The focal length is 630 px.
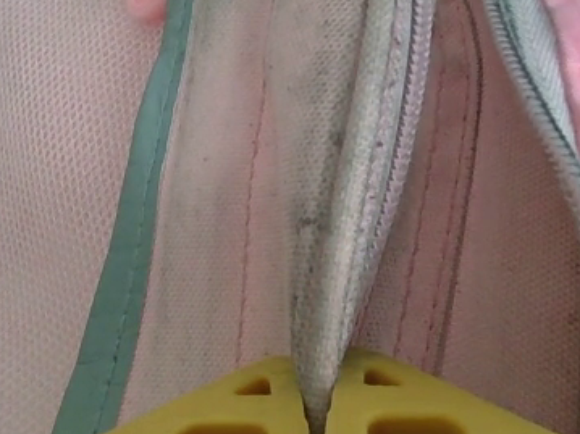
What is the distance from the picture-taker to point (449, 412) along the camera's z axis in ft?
0.243

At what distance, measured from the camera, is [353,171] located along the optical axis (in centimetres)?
8.9

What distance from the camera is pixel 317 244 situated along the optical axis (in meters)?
0.089

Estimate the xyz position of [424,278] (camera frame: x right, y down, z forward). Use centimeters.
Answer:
(2.4, 1.1, 11.5)

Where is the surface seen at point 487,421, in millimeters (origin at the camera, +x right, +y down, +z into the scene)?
(22, 23, 72)

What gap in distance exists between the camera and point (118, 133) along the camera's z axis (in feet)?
0.511

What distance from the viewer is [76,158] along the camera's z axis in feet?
0.514

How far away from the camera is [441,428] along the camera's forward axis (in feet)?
0.242

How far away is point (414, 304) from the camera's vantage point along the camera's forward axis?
11.4cm

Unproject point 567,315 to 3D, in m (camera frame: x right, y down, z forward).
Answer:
(0.044, 0.016, 0.101)

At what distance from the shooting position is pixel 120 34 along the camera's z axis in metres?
0.160

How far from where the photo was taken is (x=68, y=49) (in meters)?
0.162
